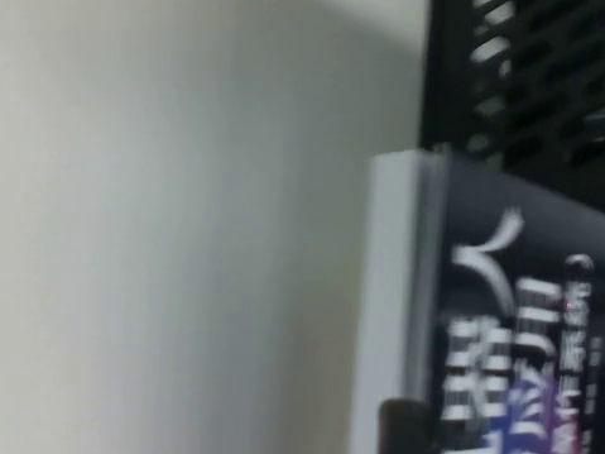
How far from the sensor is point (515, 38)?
0.34 meters

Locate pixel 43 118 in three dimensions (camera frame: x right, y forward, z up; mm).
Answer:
(-78, 231, 32)

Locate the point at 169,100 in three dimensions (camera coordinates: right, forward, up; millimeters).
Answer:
(-46, 268, 44)

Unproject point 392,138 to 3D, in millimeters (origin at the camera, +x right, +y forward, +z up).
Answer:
(42, 361, 42)

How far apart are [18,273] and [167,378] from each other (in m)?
0.06

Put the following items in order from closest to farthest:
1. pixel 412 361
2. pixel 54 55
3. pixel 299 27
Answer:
pixel 412 361 < pixel 54 55 < pixel 299 27

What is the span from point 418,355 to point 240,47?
163 mm

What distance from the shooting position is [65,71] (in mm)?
239

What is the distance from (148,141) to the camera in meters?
0.26

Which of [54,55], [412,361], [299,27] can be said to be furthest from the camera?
[299,27]

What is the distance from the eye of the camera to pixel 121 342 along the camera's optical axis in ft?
0.80

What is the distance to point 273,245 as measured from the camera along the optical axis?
11.76 inches

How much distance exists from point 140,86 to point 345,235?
0.11 meters

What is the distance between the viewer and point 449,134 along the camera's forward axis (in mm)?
356

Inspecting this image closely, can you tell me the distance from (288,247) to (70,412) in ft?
0.36

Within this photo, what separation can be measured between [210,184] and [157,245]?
34mm

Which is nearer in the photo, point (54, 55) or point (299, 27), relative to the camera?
point (54, 55)

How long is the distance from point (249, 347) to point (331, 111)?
0.363ft

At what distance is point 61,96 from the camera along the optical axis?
0.776ft

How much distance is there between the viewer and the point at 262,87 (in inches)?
11.89

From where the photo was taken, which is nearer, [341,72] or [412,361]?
[412,361]

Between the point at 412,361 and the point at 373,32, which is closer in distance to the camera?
the point at 412,361

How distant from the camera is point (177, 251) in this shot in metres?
0.26
